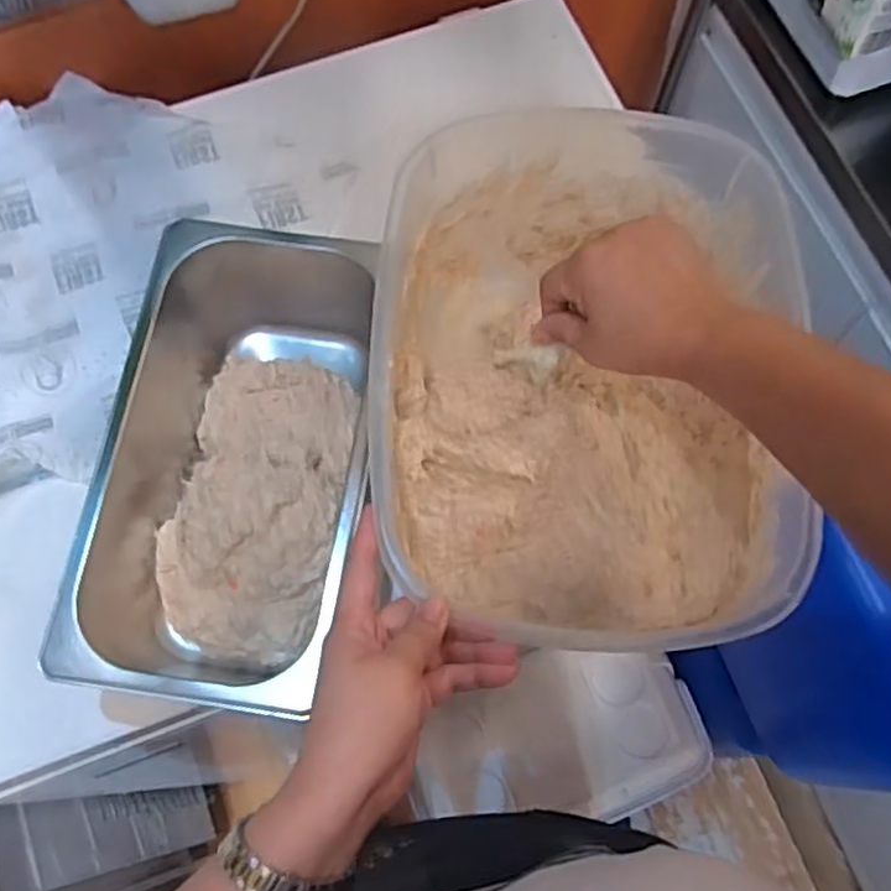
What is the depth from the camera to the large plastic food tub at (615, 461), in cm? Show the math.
Opposite edges: (594, 110), (594, 650)
True span across the view ≈ 36.8 cm
Span in pixels = 650 − 110 = 540 px
Focal length ≈ 780 px
Depth = focal length × true span ÷ span in pixels = 780 × 36.8 ÷ 540 = 53.2 cm
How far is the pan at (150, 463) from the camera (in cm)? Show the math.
Opposite edges: (296, 234), (172, 698)
True span across the view ≈ 33.6 cm
Span in pixels = √((296 − 172)² + (698 − 234)²) = 480 px
Depth = focal length × true span ÷ span in pixels = 780 × 33.6 ÷ 480 = 54.6 cm
